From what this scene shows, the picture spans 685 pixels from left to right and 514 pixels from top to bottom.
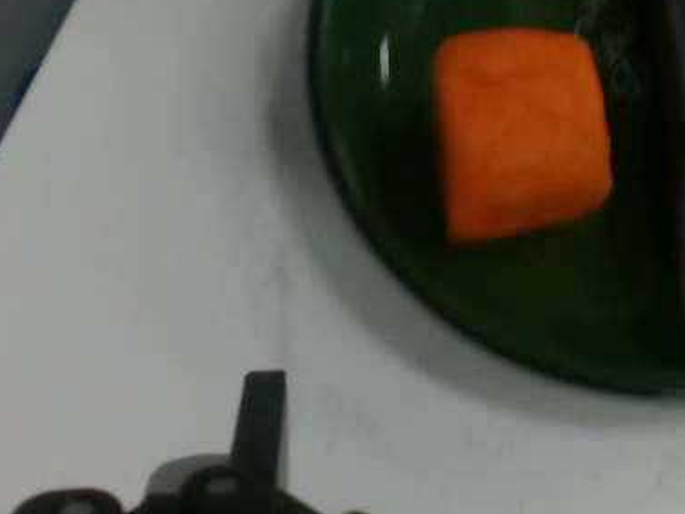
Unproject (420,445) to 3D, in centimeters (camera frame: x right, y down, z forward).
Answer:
(2.4, 5.7, 33.7)

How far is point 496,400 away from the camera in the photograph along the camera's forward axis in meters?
0.336

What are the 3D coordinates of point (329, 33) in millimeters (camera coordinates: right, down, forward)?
(-4, -70, 342)

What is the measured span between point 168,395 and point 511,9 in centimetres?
16.6

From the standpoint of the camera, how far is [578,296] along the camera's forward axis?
33.6cm

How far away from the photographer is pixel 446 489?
1.092 feet

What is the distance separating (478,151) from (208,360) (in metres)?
0.109

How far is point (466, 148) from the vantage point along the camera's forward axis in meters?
0.316

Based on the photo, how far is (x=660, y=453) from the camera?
32.8cm

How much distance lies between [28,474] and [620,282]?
0.194 metres

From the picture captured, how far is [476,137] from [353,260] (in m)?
0.061

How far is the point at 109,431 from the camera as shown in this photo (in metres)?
0.351

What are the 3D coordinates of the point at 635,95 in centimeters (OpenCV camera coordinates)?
(9.2, -5.1, 34.3)

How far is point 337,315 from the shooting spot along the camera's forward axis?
1.139ft

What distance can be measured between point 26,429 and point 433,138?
0.159 m

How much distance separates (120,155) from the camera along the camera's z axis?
0.366m

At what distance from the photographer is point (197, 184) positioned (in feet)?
1.182

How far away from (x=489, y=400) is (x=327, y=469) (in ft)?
0.176
